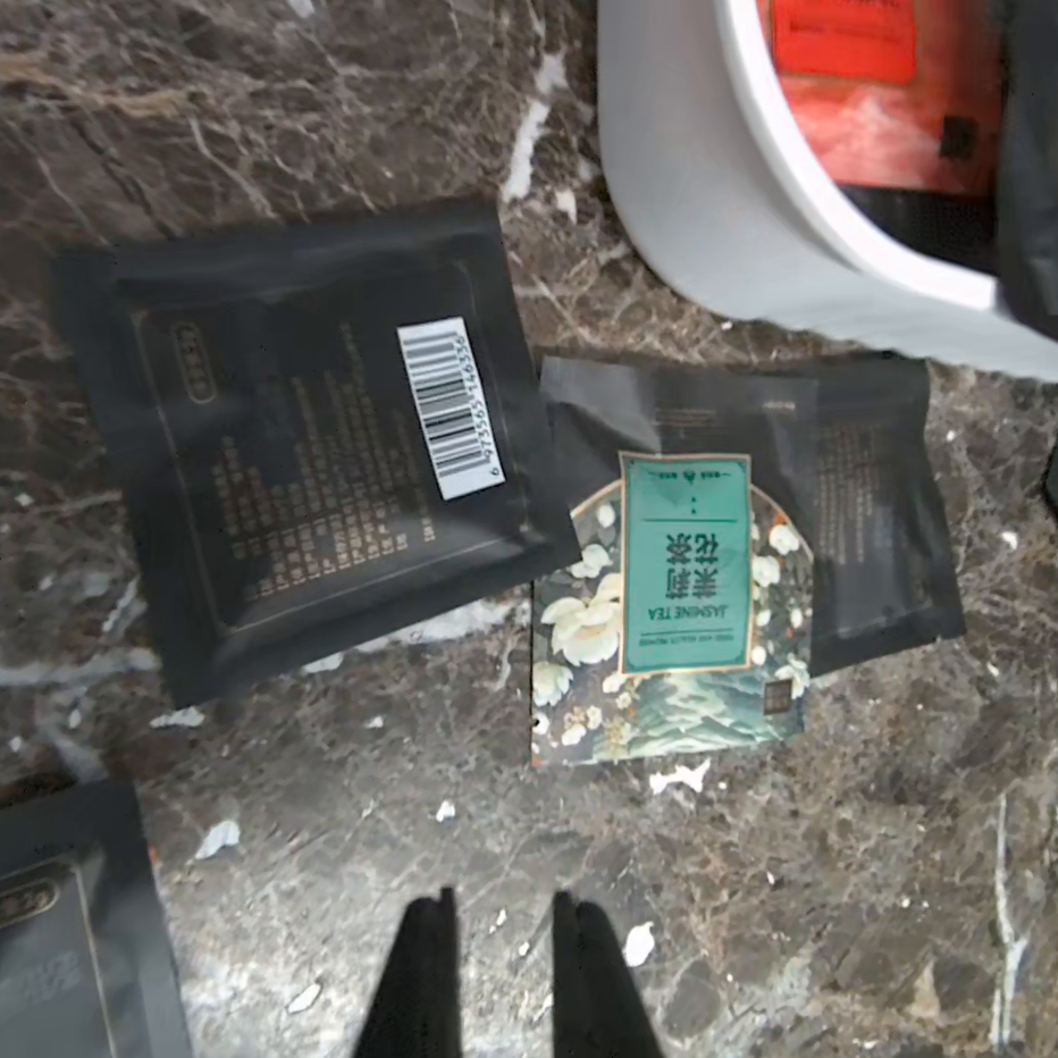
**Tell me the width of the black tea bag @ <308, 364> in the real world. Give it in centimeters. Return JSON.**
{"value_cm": 8.6}

